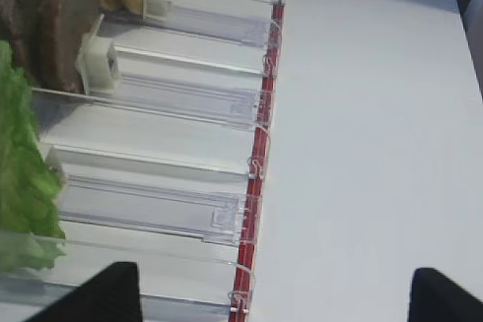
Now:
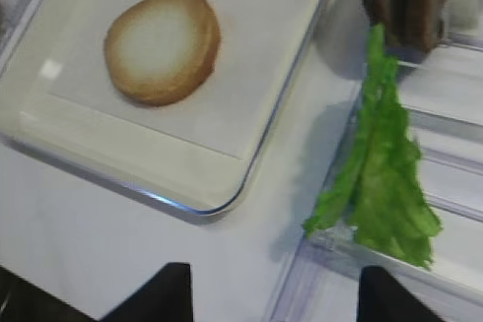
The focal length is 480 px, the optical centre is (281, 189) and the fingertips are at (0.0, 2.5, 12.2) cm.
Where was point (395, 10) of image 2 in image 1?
[31, 54]
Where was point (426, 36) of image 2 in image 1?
[59, 74]
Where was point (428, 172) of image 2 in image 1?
[71, 194]
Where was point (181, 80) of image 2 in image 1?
out of view
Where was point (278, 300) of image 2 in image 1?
out of view
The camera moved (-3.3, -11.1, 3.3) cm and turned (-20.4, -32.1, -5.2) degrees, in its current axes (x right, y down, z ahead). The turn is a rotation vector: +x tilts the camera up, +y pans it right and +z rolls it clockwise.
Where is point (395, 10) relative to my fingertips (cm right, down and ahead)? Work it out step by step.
Match in image 1: (31, 54)
Lens distortion: small
With the camera's turn undone = (31, 54) rotated by (20.4, 32.1, 5.2) degrees = (327, -145)
Shift in y = -145 - 10 = -155 px
Pixels from centre = -145 - 189 = -334 px
Depth = (focal length * move down - pixels from centre * move ahead) / shift = (480 * (-11.1) - (-334) * 3.3) / (-155) = (-5328 - (-1102.2)) / (-155) = -4225.8 / (-155) = 27.3 cm
Right of the camera = (x - centre x) * depth / focal length = (395 - 281) * 27.3 / 480 = 6.5 cm
Down from the camera = (y - centre y) * depth / focal length = (10 - 189) * 27.3 / 480 = -10.2 cm
Offset = (right, down, depth) - fingertips = (6.5, -10.2, 27.3) - (0.0, 2.5, 12.2) = (6.5, -12.7, 15.1) cm
Between the fingers? no
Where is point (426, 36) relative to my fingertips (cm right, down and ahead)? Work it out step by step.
Match in image 1: (59, 74)
Lens distortion: small
With the camera's turn undone = (59, 74) rotated by (20.4, 32.1, 5.2) degrees = (353, -125)
Shift in y = -125 - 36 = -161 px
Pixels from centre = -125 - 189 = -314 px
Depth = (focal length * move down - pixels from centre * move ahead) / shift = (480 * (-11.1) - (-314) * 3.3) / (-161) = (-5328 - (-1036.2)) / (-161) = -4291.8 / (-161) = 26.7 cm
Right of the camera ~ 7.9 cm
Down from the camera ~ -8.4 cm
Offset = (right, down, depth) - fingertips = (7.9, -8.4, 26.7) - (0.0, 2.5, 12.2) = (7.9, -10.9, 14.5) cm
Between the fingers? no
